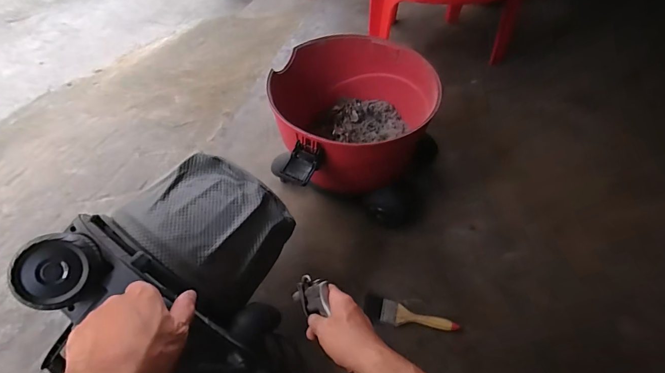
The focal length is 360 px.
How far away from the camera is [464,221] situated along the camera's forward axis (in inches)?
34.53

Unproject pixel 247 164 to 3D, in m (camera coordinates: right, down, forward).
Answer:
(-0.237, -0.062, 1.022)

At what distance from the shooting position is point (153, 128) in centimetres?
117.8

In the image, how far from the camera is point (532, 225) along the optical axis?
2.971 feet

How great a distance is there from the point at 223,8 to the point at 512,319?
2.344 m

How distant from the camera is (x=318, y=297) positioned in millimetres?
491

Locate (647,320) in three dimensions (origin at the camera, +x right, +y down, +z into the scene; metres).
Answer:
(0.627, 0.267, 0.726)

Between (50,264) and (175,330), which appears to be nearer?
(175,330)

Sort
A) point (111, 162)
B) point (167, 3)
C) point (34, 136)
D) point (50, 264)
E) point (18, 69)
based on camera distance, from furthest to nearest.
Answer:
point (167, 3), point (18, 69), point (34, 136), point (111, 162), point (50, 264)

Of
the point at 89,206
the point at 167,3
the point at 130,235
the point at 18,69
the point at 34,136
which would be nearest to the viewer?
the point at 130,235

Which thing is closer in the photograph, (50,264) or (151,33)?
(50,264)

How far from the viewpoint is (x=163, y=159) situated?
106.0 centimetres

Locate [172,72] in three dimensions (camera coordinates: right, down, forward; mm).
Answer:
(-639, -455, 1457)

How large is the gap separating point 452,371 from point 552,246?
411mm

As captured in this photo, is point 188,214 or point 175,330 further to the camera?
point 188,214

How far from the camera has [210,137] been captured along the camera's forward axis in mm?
1081

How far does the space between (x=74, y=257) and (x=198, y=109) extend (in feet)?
2.972

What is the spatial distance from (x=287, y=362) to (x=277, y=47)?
1150 mm

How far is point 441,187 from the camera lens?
92.4 centimetres

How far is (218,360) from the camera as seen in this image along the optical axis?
1.449 feet

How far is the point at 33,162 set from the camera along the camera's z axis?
1194 mm

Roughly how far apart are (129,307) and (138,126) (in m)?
1.043

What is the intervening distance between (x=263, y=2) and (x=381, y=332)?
173.3 centimetres
